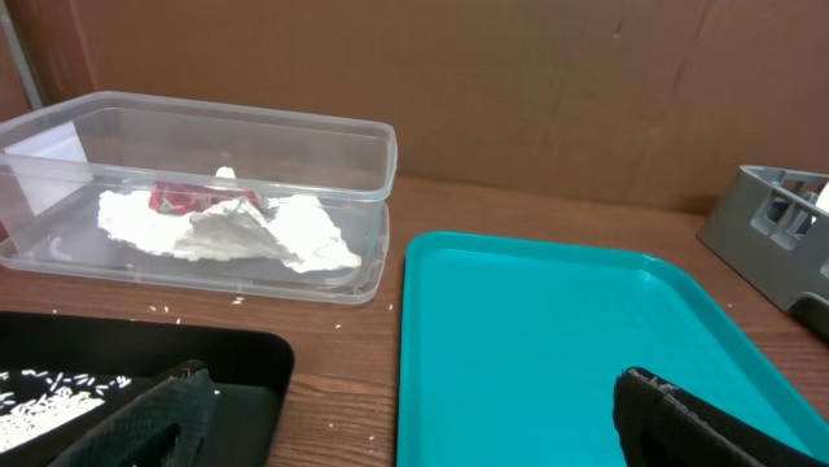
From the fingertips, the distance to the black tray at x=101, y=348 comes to 262 millimeters.
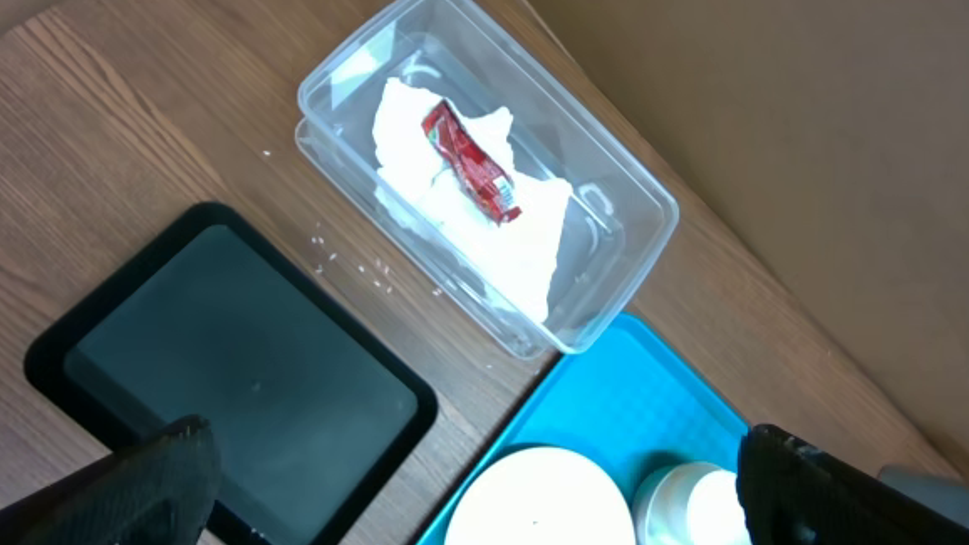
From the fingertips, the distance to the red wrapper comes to 449 millimeters.
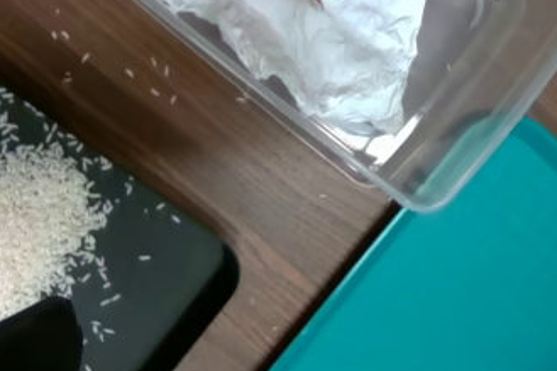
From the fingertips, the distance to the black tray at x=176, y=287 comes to 310 millimeters.
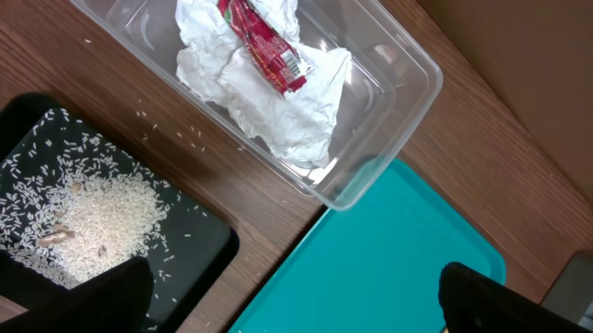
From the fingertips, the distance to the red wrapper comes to 293 millimeters.
